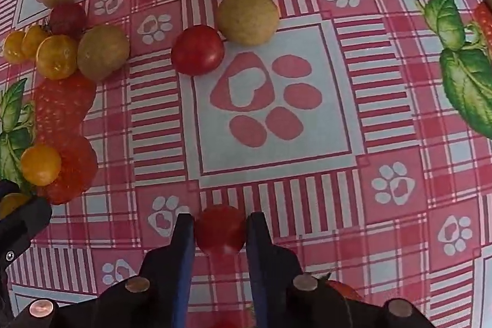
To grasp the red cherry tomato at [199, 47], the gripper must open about 23 mm.
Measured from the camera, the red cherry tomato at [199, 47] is 128 mm away.
